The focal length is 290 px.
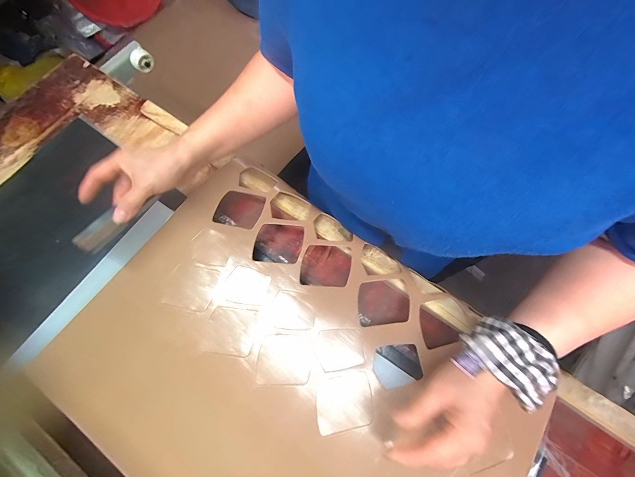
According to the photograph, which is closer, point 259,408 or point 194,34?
point 259,408

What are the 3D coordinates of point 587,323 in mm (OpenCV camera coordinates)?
(259, 81, 275)

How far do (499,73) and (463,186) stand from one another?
0.231ft

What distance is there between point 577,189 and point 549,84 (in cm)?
6.4

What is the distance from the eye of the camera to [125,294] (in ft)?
1.29

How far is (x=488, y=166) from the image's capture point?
0.19 metres

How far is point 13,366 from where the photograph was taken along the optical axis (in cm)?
35.1

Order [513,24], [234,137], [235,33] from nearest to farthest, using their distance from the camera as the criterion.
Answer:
[513,24] → [234,137] → [235,33]

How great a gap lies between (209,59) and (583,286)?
1587mm

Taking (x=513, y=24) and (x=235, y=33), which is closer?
(x=513, y=24)

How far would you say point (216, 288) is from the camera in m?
0.40

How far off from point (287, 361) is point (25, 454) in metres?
0.27

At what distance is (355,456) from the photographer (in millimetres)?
332

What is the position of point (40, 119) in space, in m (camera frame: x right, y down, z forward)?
(-0.522, -0.223, 0.539)

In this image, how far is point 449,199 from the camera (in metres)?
0.21

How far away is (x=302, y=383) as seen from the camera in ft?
1.16

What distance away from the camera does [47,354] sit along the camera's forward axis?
0.37 m

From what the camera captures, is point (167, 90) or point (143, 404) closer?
point (143, 404)

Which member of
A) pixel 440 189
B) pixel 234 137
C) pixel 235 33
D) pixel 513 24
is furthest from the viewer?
pixel 235 33

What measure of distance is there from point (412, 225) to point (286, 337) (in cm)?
22.6

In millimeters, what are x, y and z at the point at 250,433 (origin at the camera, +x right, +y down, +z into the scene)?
(-82, 240, 353)

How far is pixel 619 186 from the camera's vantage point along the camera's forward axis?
0.530 ft

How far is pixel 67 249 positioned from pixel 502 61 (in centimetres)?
59.6
